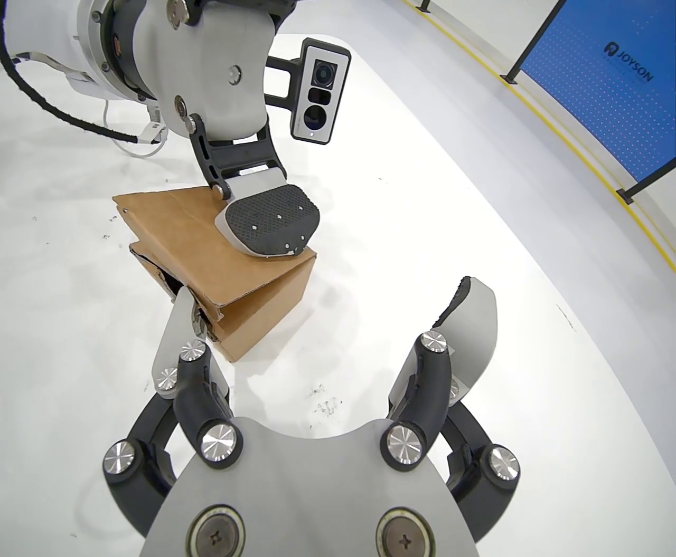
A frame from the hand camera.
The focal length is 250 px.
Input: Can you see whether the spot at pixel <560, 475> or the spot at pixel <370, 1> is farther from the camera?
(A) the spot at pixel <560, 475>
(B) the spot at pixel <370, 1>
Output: (B)
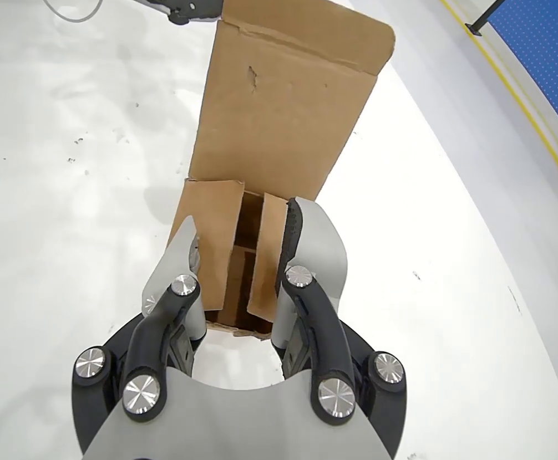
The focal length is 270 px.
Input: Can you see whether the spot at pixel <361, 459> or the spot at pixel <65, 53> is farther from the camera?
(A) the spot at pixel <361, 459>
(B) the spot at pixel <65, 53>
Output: (B)
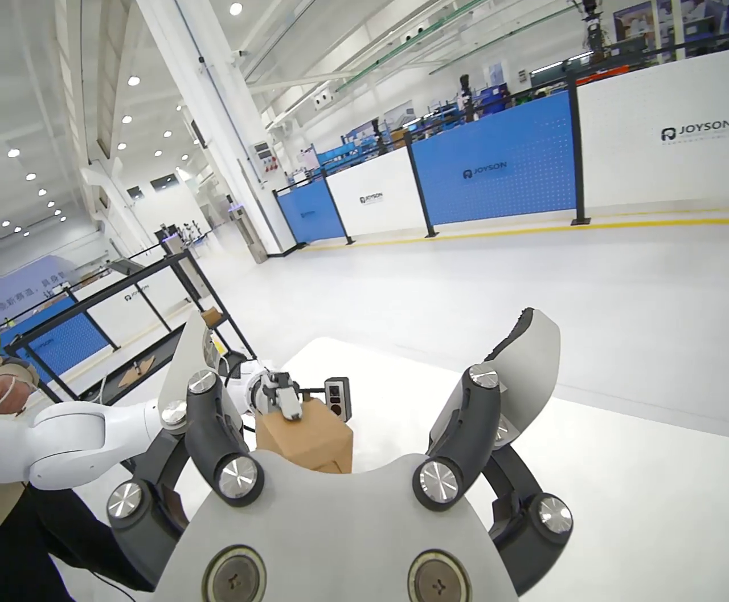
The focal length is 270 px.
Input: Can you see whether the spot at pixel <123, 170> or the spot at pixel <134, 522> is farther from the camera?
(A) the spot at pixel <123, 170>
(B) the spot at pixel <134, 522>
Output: (A)
